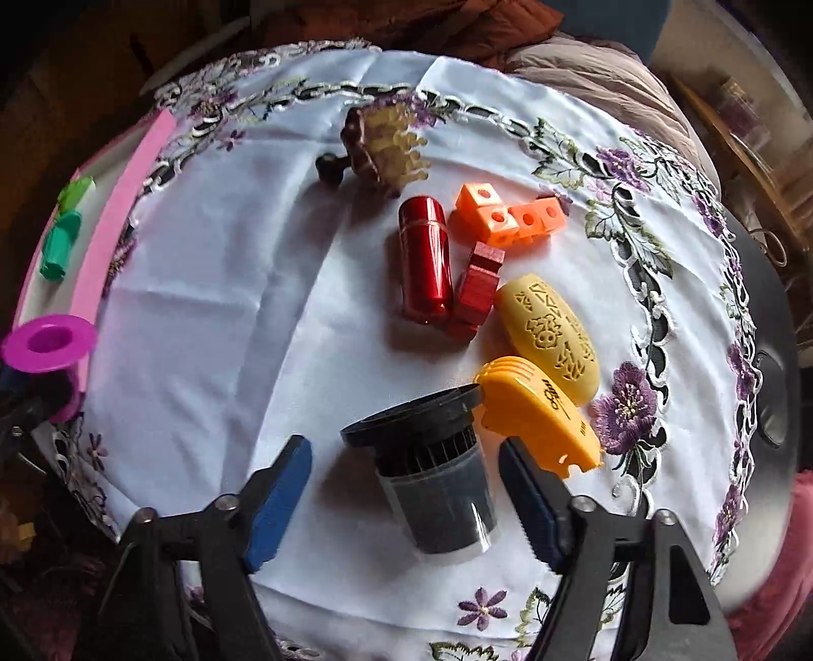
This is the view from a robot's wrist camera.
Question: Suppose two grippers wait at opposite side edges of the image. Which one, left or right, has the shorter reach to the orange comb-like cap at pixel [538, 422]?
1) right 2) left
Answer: 1

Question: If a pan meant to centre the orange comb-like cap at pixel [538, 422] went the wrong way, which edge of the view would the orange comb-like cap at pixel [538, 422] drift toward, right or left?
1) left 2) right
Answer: 2

